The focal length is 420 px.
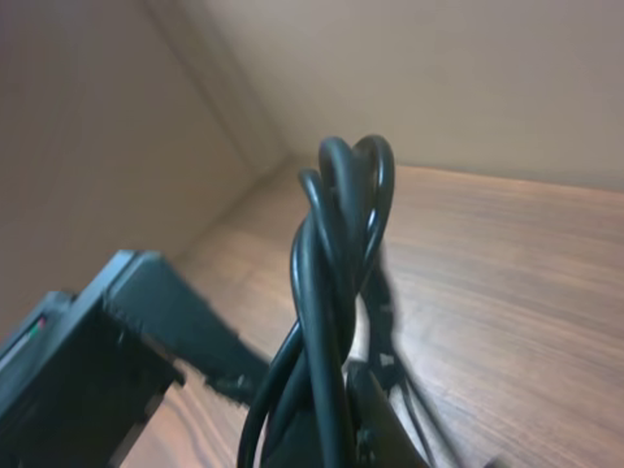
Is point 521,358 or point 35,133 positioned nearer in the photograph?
point 521,358

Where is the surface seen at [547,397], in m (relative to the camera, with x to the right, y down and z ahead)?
(0.252, 0.174, 0.427)

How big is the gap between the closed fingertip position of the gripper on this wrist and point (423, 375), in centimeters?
46.2

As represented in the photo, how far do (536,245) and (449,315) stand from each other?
16.1 centimetres

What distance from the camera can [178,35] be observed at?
92.0 centimetres

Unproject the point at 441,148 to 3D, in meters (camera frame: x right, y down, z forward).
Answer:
(0.240, -0.157, 0.761)

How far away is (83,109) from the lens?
0.84m

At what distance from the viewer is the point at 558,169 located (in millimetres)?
623

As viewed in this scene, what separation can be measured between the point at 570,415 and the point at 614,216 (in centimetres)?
29.0

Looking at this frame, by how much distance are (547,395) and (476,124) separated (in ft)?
1.40

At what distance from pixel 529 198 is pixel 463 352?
28.5 cm

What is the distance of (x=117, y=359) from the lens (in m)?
0.15

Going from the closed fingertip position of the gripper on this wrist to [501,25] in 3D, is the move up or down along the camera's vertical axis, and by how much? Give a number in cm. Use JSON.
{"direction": "up", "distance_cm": 30.9}

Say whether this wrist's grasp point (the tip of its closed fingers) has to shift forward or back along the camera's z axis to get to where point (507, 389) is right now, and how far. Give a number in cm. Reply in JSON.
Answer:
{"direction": "forward", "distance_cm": 35.8}

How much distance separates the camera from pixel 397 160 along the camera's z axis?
86.9 cm

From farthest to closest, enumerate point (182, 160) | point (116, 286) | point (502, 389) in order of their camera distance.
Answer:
point (182, 160), point (502, 389), point (116, 286)

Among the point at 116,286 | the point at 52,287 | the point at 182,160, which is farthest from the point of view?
the point at 182,160

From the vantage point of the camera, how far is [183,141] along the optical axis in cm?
96.8

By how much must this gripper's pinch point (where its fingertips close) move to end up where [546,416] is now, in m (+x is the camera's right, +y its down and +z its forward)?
(0.235, 0.155, 0.320)

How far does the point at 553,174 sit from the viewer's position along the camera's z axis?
2.090ft

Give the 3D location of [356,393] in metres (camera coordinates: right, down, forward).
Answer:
(0.008, 0.030, 0.078)

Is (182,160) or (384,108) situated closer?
(384,108)

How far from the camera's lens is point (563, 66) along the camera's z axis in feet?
1.68

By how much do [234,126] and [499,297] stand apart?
29.05 inches

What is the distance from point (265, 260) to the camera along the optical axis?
0.85 m

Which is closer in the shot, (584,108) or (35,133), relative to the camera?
(584,108)
